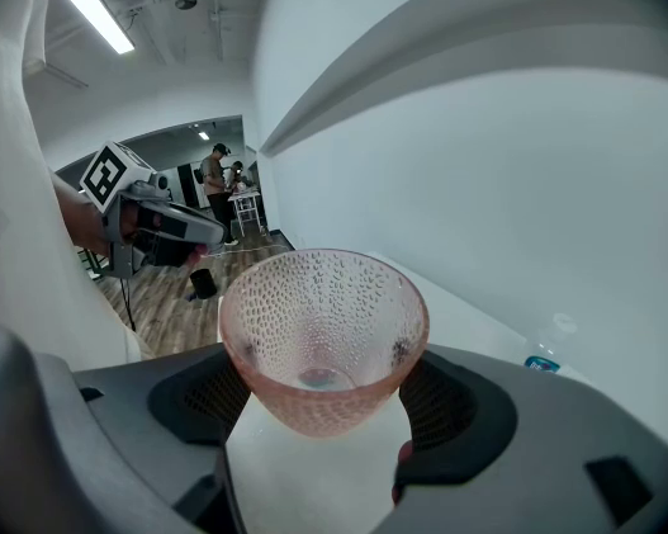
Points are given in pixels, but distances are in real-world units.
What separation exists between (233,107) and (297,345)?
3.762 metres

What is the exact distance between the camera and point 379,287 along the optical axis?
0.319 ft

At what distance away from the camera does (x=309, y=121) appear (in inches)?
44.09

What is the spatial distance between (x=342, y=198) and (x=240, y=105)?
301.2 centimetres

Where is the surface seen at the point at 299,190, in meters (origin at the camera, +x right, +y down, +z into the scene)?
(-0.326, -0.727, 1.729)

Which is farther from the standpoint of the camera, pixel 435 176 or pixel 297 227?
pixel 297 227

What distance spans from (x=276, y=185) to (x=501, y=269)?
298.4cm

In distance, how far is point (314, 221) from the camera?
1559 millimetres

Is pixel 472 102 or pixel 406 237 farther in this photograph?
pixel 406 237

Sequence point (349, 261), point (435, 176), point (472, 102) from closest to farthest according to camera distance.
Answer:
1. point (349, 261)
2. point (472, 102)
3. point (435, 176)

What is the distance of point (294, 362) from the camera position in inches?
4.47

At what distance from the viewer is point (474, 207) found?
0.418 meters

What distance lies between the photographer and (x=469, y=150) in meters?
0.374

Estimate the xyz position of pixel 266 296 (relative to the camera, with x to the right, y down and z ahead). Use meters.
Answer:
(-0.035, 0.015, 0.096)

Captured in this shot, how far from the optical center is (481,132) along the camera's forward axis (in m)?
0.330

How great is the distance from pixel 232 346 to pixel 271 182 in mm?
3462

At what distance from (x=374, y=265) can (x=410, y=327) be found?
0.111 feet

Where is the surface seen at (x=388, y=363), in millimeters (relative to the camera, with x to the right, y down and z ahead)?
(28, 50, 93)

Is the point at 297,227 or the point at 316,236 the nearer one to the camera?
the point at 316,236

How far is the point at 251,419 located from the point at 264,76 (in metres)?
2.480

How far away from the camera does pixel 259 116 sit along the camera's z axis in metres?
2.016

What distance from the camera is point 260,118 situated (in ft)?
6.523

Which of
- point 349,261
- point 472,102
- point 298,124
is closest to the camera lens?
point 349,261
